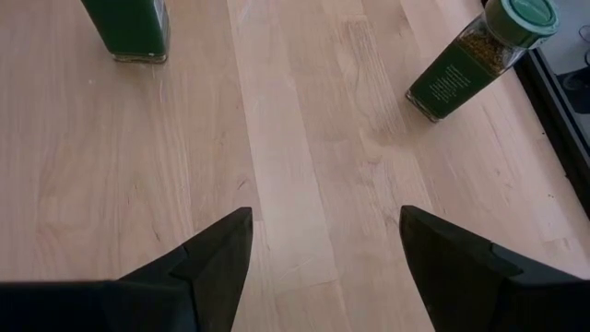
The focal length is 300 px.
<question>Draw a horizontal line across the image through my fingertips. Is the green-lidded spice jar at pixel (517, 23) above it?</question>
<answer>yes</answer>
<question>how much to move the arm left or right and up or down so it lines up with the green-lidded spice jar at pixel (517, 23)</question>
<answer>124 mm right; 75 mm up</answer>
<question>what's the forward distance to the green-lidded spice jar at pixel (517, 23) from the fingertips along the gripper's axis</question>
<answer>105 mm</answer>
